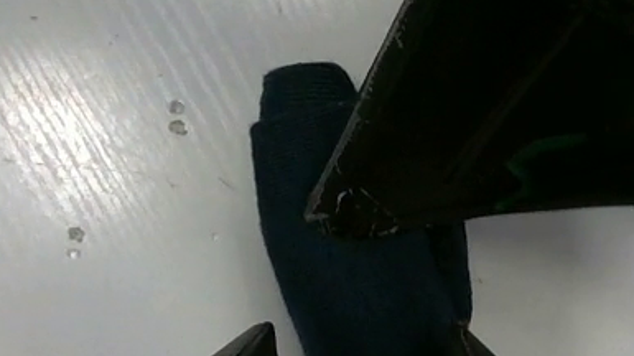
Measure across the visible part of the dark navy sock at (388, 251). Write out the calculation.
Actual size ≈ 5.1 cm
Opposite edges: (281, 292), (460, 225)
Size in the image = √((460 - 281)² + (292 - 225)²) = 191 px
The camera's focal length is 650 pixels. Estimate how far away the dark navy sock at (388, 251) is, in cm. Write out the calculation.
Distance from the camera = focal length × actual size / size in the image = 650 × 5.1 / 191 = 17.4 cm
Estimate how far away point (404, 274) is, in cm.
16.3
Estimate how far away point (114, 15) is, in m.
0.17
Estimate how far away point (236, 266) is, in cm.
17.9
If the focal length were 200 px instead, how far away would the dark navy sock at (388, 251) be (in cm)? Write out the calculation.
Distance from the camera = focal length × actual size / size in the image = 200 × 5.1 / 191 = 5.3 cm
